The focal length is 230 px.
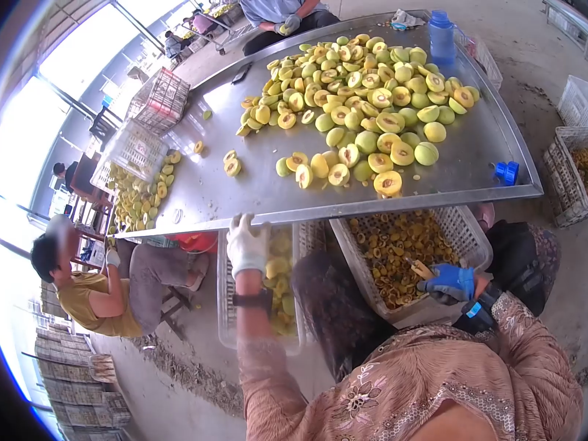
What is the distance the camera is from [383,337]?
39.6 cm

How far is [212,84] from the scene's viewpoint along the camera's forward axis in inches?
47.27

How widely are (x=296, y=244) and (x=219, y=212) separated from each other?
276 mm

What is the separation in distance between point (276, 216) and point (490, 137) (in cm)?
60.2

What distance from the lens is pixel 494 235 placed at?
1.444 ft

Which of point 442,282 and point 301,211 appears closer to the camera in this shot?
point 442,282

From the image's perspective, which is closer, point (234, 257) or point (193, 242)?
point (234, 257)

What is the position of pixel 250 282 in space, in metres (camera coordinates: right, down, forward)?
(-0.081, 0.112, 0.395)

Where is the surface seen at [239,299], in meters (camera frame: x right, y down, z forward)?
(-0.099, 0.140, 0.379)

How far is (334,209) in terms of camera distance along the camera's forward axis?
0.48 metres

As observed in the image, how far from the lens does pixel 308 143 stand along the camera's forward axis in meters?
0.66

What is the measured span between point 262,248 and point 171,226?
60.7 cm

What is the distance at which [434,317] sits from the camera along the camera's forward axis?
2.090 feet

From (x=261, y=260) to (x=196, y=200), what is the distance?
53.3 centimetres

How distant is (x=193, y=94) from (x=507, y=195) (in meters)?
1.71

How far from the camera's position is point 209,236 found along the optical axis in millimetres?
1071

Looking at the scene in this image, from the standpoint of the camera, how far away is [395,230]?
0.80m

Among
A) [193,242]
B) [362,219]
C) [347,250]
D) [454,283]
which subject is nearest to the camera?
[454,283]

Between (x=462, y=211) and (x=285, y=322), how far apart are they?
29.84 inches

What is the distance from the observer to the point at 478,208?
0.60 m

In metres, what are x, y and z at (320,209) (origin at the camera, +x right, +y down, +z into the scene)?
(0.059, -0.024, 0.497)

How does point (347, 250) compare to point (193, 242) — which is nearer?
point (347, 250)

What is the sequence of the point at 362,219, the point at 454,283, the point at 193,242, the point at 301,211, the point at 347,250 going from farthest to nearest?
1. the point at 193,242
2. the point at 362,219
3. the point at 347,250
4. the point at 301,211
5. the point at 454,283
